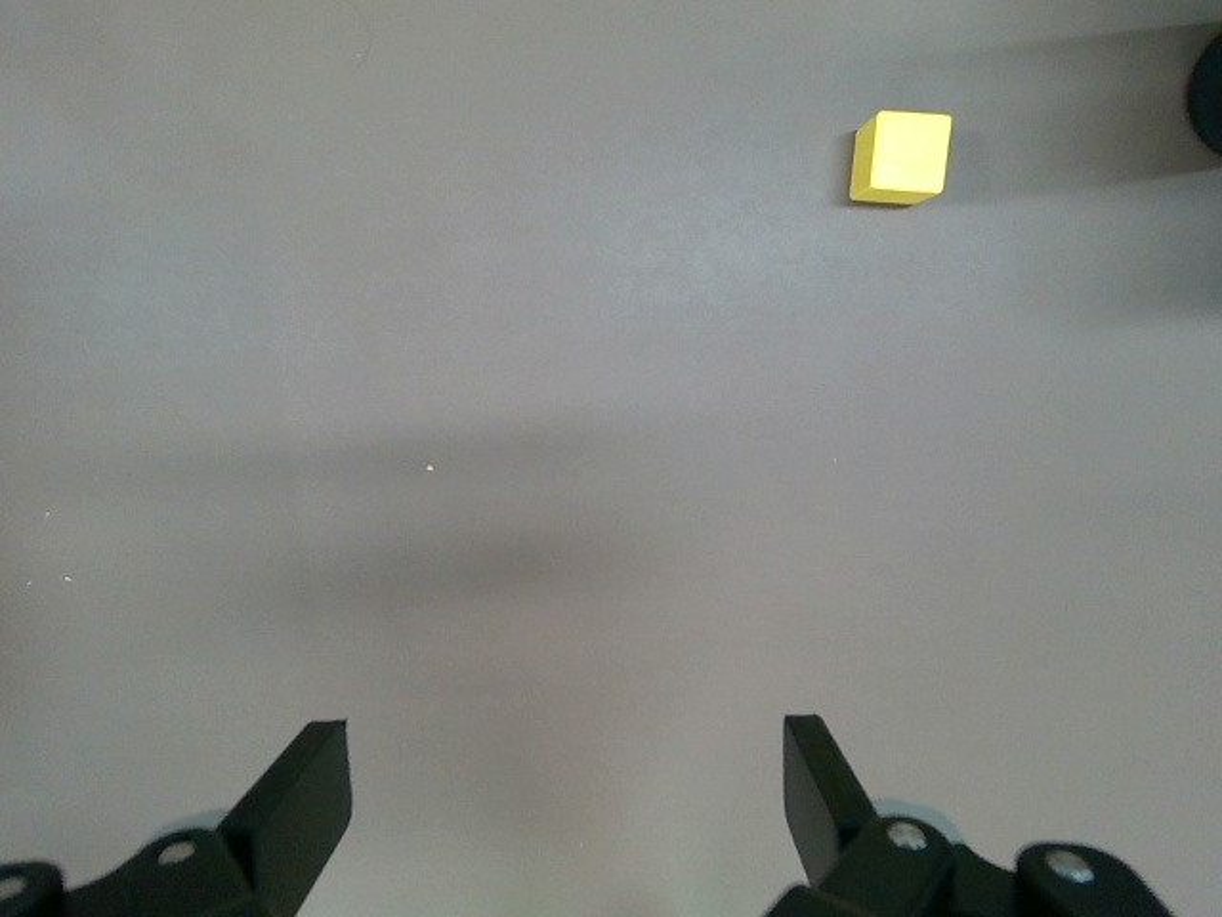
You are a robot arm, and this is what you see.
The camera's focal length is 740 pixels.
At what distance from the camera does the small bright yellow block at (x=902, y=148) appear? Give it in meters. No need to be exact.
About 0.49 meters

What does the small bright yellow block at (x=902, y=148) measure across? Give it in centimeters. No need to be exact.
About 6 centimeters

